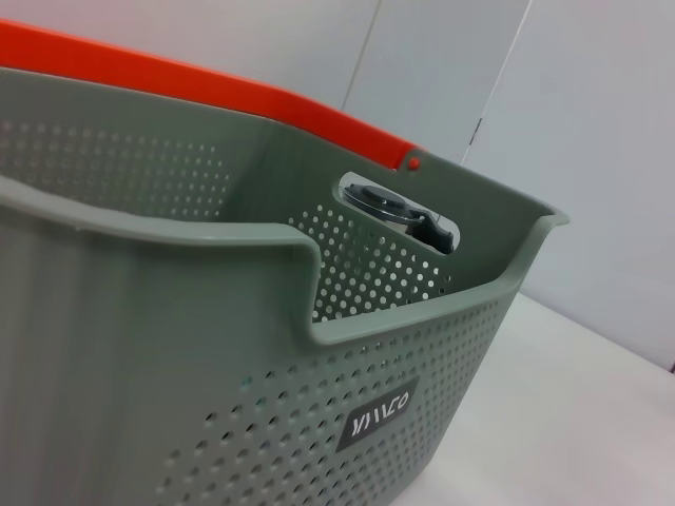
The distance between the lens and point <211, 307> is 165 mm.
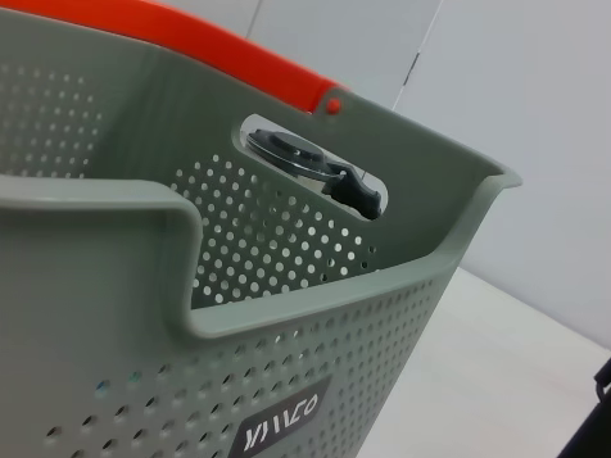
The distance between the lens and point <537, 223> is 910 mm.
